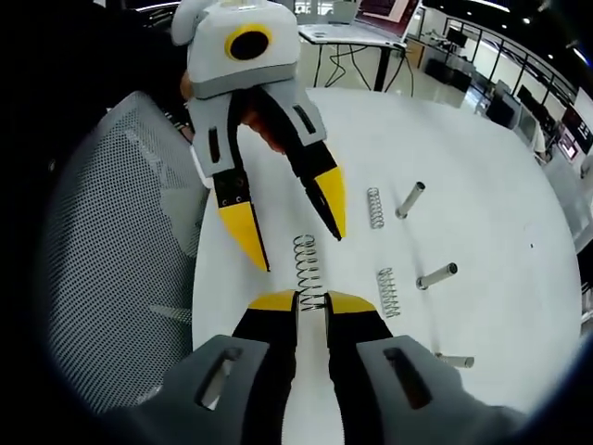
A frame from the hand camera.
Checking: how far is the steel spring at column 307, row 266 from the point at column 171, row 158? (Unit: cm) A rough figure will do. ~22 cm.
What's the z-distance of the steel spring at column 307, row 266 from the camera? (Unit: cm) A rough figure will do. ~20 cm.
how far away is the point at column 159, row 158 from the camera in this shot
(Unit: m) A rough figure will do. ~0.19 m.
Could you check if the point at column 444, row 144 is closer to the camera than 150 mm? No.
